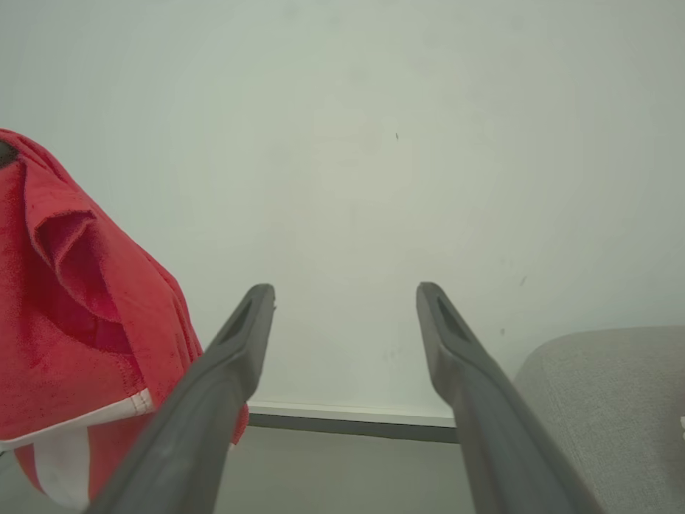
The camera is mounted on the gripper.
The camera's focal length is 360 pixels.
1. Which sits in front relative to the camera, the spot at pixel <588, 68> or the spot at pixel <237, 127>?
The spot at pixel <588, 68>.
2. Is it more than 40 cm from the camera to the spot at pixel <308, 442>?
Yes.
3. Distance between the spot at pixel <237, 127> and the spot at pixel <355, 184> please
~22.1 cm.
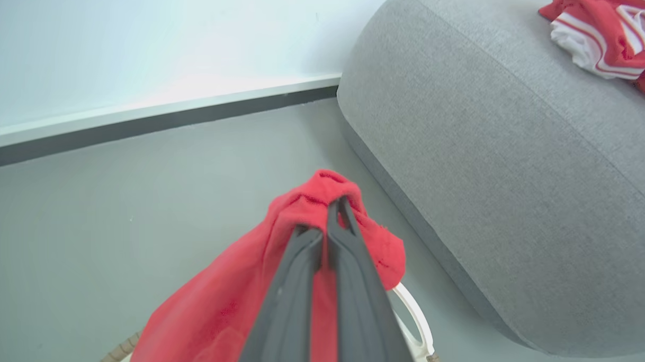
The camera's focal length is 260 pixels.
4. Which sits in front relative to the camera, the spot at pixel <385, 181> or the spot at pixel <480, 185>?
The spot at pixel <480, 185>.
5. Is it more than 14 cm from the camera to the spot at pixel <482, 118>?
Yes.
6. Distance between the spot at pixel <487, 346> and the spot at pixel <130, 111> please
~70.5 cm.
